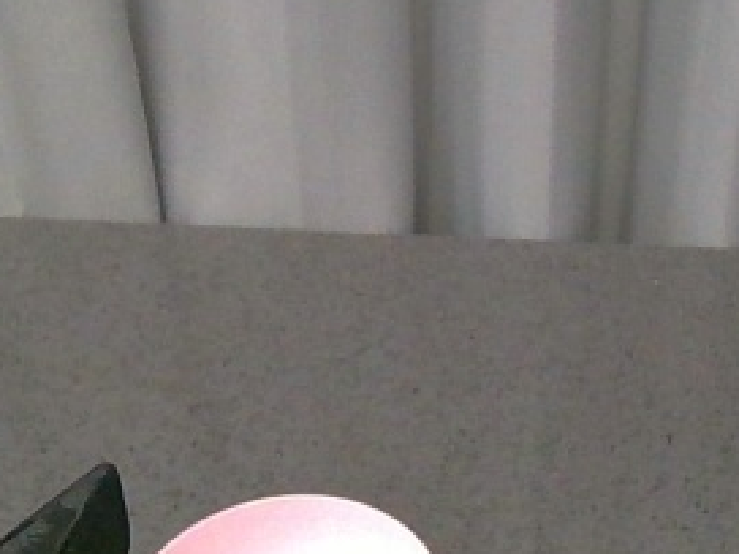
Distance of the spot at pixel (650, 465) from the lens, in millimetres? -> Roughly 529 millimetres from the viewpoint.
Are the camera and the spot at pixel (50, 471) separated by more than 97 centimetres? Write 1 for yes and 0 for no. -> 0
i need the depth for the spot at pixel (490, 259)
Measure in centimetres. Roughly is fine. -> The spot at pixel (490, 259) sits about 71 centimetres away.
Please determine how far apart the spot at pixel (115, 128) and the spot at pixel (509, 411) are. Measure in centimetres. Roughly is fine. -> The distance is about 33 centimetres.
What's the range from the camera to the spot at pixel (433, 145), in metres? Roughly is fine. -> Its depth is about 0.73 metres.
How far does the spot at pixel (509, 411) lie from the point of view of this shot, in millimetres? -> Depth: 572 millimetres.
